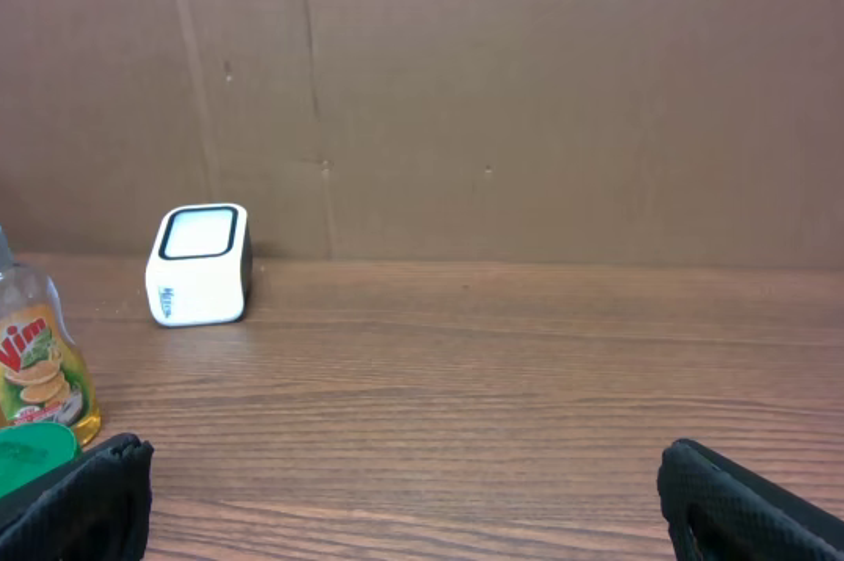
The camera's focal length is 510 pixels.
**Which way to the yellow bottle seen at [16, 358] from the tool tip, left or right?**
It's left for the yellow bottle seen at [16, 358].

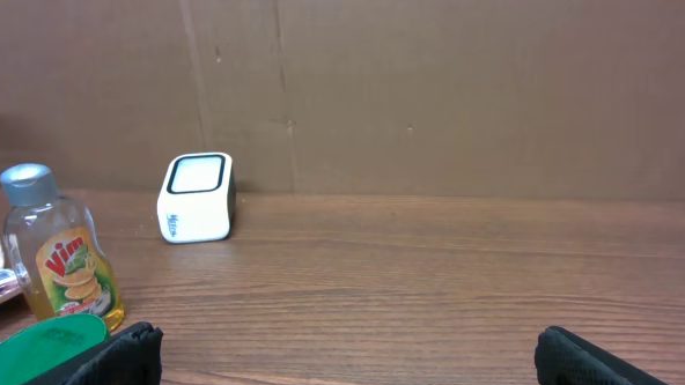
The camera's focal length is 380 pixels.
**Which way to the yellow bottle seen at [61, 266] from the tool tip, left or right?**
It's left for the yellow bottle seen at [61, 266].

